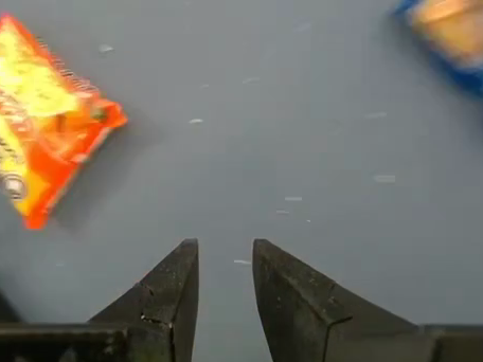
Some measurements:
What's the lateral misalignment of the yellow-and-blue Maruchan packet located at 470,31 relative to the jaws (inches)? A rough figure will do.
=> Something like 6 inches right.
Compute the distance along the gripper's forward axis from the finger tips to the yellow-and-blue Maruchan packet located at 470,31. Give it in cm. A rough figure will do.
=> Close to 12 centimeters.
